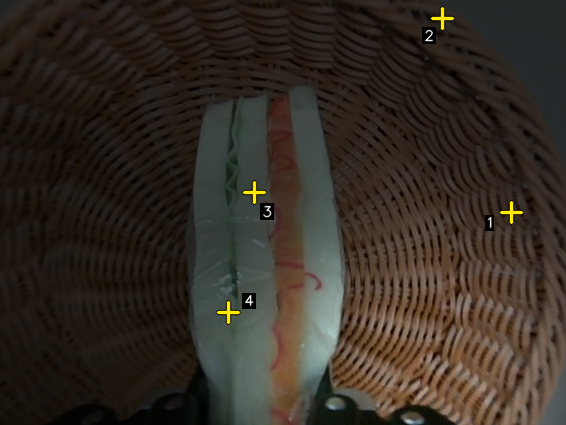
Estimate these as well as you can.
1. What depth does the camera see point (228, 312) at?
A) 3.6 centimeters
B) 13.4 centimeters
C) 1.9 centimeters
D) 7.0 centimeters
B
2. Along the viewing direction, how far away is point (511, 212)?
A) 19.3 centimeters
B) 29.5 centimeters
A
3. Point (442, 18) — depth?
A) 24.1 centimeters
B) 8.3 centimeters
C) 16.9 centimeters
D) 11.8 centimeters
C
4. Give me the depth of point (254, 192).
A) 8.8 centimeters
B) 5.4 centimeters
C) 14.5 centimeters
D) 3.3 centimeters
C
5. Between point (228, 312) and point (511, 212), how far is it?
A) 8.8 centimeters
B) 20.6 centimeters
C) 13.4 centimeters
C
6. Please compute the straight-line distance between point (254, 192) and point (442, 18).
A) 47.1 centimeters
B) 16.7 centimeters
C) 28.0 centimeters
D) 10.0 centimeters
D
